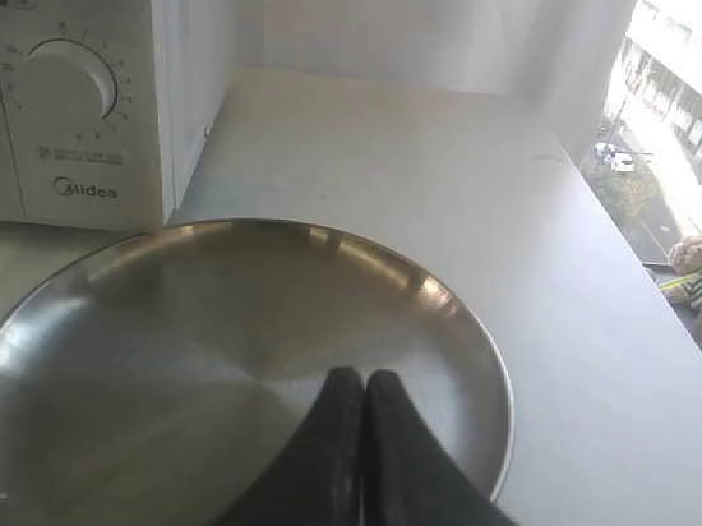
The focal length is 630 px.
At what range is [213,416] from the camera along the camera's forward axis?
0.956ft

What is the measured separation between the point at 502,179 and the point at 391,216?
0.433ft

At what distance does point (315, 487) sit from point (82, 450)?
0.743 feet

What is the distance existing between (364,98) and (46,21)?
409mm

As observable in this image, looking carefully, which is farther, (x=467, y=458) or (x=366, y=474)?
(x=467, y=458)

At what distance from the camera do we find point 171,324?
1.073ft

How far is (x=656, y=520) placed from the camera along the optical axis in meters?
0.286

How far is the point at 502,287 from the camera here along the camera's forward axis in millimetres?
423

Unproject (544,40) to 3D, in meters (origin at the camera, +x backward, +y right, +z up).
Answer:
(-0.754, 0.233, 0.269)

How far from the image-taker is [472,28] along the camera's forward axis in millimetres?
745

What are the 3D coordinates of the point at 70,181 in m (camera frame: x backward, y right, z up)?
(-0.383, -0.168, 0.049)

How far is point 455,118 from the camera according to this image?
67.0cm

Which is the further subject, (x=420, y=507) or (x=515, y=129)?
(x=515, y=129)

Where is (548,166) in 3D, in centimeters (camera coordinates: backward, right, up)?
(-59.0, 18.6, 9.1)

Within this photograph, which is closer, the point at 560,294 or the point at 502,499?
the point at 502,499

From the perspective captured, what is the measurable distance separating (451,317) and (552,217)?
8.04 inches

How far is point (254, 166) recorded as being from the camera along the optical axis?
0.534 metres

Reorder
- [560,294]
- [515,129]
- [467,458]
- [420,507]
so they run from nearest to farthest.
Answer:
[420,507], [467,458], [560,294], [515,129]

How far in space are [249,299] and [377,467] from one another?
261 millimetres

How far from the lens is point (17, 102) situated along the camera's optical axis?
344 millimetres

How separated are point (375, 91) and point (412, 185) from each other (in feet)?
0.730

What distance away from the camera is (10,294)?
38.1cm

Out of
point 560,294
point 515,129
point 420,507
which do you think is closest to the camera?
point 420,507
